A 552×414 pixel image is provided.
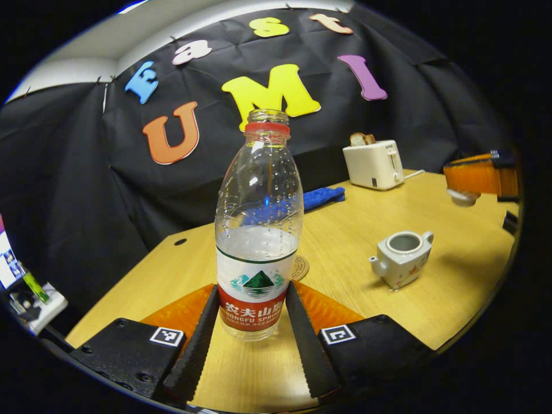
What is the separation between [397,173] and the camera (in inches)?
17.58

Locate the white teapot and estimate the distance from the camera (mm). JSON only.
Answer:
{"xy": [401, 259], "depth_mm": 152}

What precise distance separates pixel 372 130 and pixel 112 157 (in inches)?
47.73

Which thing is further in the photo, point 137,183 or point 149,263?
point 137,183

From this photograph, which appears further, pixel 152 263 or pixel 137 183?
pixel 137 183

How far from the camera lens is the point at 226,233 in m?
0.105

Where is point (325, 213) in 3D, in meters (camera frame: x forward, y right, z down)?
(0.464, 0.129, 0.019)

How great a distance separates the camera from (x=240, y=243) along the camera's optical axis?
0.102 m

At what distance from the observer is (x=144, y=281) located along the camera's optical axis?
314 mm

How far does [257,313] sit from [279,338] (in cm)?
8.2

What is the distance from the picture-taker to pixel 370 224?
34.1cm

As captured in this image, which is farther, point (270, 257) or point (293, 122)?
point (293, 122)

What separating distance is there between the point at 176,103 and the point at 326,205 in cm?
77.5

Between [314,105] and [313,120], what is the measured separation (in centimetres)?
7.6

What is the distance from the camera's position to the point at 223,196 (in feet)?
0.351

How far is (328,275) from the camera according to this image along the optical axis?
0.237 m

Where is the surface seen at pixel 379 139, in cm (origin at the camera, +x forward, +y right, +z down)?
(65.0, 45.5, -32.7)

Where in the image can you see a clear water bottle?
(259, 230)

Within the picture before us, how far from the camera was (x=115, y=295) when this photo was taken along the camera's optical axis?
25.7cm

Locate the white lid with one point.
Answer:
[463, 197]
